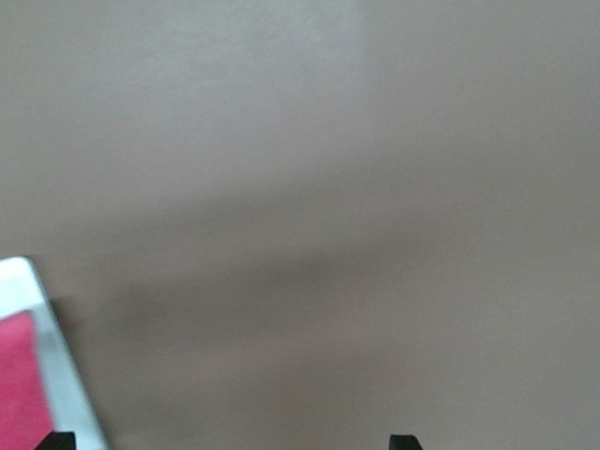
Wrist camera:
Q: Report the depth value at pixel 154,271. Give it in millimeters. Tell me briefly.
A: About 511 mm.
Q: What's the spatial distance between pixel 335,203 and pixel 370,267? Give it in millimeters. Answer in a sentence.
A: I get 75 mm.
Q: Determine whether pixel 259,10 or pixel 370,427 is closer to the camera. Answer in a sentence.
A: Pixel 259,10 is nearer the lens.
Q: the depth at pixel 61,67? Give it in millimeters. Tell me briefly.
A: 462 mm, roughly.
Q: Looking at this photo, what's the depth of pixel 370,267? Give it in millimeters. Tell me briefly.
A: Close to 531 mm.
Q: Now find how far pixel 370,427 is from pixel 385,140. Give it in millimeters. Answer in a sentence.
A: My estimate is 308 mm.
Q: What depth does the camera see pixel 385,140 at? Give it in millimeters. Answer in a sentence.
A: That's 505 mm.
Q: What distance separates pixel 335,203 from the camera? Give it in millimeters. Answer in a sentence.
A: I'd estimate 513 mm.
